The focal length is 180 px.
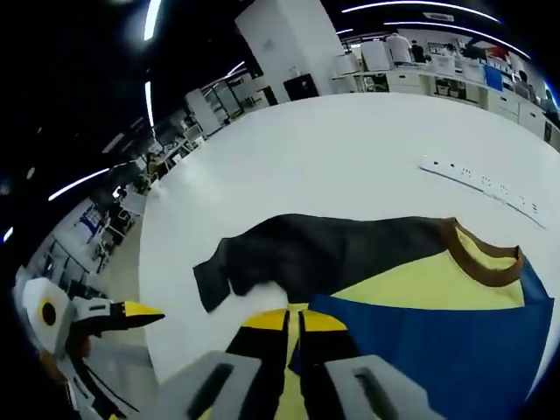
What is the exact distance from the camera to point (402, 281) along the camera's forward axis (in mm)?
156

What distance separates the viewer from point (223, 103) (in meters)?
5.038

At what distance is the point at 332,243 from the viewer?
21.1cm

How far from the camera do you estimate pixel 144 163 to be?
3861mm

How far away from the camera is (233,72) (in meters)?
4.403

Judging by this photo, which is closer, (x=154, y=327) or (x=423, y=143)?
(x=154, y=327)

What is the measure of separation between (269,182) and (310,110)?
55.1cm

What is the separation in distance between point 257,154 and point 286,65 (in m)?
2.451

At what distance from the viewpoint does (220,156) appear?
0.732 meters

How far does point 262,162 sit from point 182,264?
334mm

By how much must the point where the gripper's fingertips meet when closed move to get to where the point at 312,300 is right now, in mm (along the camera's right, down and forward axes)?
(13, 24, 51)

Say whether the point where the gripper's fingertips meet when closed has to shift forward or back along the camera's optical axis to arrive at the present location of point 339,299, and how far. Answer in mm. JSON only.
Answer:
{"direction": "forward", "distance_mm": 41}

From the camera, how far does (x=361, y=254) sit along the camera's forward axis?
0.635 feet

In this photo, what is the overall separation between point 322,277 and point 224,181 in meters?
0.426

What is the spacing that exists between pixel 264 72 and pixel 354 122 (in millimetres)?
2821

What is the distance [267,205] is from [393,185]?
8.72 inches

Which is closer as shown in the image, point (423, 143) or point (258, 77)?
point (423, 143)

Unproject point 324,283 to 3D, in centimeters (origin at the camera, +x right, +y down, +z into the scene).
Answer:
(3.7, 6.3, 18.8)

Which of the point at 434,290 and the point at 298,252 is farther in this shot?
the point at 298,252

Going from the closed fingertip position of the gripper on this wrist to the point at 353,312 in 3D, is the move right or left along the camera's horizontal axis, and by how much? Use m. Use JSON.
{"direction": "right", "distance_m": 0.050}

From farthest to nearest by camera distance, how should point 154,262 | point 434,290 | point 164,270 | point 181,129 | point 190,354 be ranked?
point 181,129 > point 154,262 > point 164,270 > point 190,354 > point 434,290

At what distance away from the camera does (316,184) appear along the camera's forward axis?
324 millimetres

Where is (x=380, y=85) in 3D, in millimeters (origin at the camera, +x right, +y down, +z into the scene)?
(1699, -2599, 2414)

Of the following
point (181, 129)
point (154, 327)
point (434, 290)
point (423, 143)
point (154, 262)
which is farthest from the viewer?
point (181, 129)

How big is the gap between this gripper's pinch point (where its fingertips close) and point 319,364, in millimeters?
73

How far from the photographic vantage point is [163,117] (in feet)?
13.296

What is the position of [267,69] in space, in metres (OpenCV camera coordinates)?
(-0.350, -2.436, 2.137)
